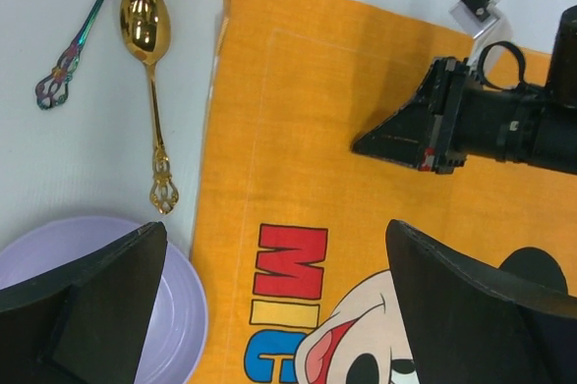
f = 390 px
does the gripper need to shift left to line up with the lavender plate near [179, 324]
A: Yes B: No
A
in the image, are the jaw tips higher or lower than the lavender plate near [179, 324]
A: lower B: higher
B
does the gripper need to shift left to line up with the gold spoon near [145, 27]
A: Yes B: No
A
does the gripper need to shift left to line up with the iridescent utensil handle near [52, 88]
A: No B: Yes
B
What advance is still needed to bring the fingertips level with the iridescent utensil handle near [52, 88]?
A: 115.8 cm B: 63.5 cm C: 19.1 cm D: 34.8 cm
C
